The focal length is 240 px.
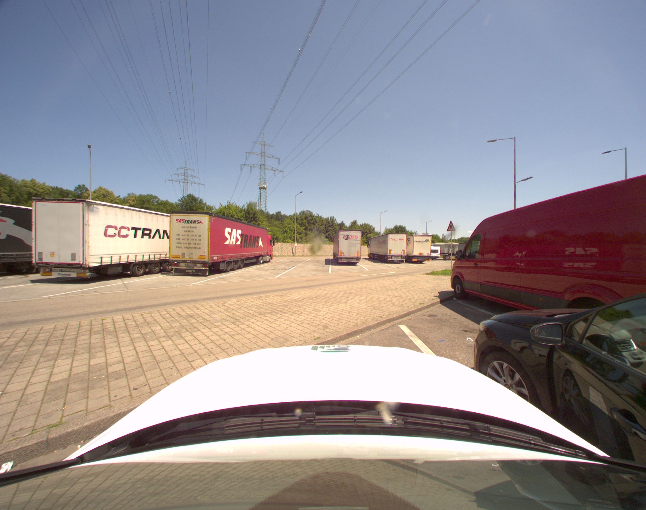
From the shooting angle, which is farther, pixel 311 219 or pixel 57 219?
pixel 311 219

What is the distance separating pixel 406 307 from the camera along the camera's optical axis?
20.7 feet

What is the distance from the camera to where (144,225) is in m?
14.9

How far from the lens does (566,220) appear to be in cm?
413

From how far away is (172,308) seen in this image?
596cm

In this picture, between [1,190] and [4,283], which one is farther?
[1,190]

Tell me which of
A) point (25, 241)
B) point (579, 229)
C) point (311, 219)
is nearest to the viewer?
point (579, 229)

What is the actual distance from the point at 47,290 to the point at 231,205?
125 feet

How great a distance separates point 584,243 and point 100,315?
9.96m

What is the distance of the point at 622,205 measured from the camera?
3310 mm

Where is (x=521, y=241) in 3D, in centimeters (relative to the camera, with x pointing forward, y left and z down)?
(517, -415, -26)

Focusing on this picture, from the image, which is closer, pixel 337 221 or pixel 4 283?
pixel 4 283

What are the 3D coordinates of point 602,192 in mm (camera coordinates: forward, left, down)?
(3590, -4080, -893)

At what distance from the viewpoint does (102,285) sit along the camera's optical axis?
1160cm

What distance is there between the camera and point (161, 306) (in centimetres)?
679

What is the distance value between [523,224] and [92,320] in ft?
30.4

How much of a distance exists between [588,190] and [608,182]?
0.24 m

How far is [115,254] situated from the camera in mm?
13072

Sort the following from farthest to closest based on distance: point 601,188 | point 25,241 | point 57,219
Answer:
point 25,241 → point 57,219 → point 601,188

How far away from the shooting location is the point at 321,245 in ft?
178

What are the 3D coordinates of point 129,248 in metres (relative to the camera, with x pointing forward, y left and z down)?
(13.81, 11.34, -0.29)

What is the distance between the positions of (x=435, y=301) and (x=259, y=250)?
20.8 meters

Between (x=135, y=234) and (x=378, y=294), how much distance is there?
1481 centimetres
